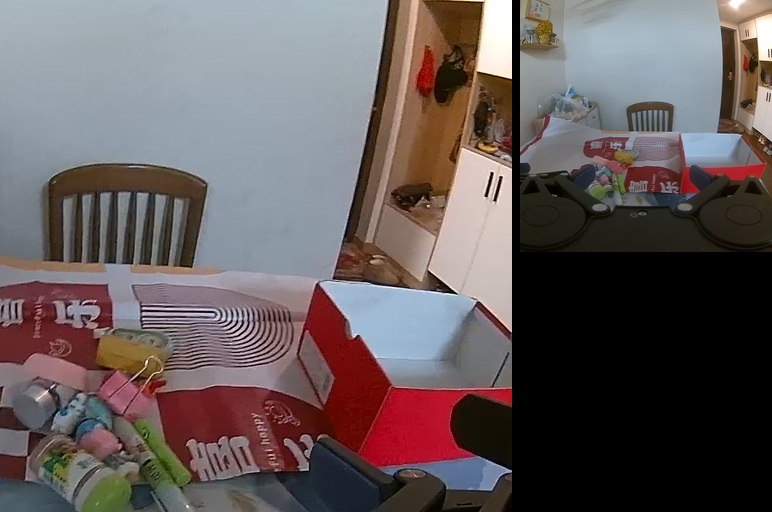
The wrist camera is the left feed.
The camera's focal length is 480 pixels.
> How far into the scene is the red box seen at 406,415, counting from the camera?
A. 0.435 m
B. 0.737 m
A
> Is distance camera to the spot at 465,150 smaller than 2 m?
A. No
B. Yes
A
